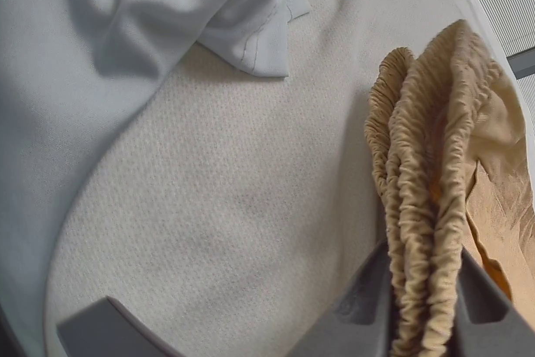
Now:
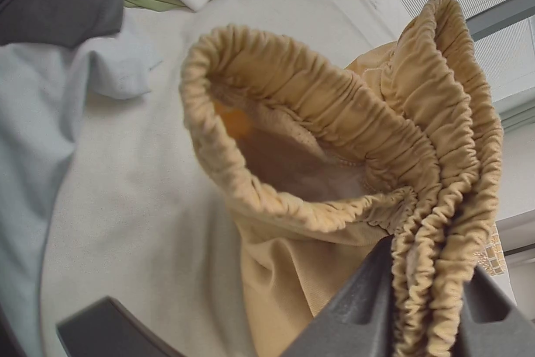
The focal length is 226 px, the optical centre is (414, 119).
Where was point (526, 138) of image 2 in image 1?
out of view
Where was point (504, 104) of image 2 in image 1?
out of view
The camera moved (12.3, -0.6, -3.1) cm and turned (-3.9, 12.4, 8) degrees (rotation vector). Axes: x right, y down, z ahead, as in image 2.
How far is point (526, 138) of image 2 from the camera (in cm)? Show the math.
In image 1: out of view, so can't triangulate
Depth by eye ≈ 192.0 cm
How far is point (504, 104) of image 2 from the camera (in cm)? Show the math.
In image 1: out of view, so can't triangulate
Depth by eye ≈ 177.0 cm
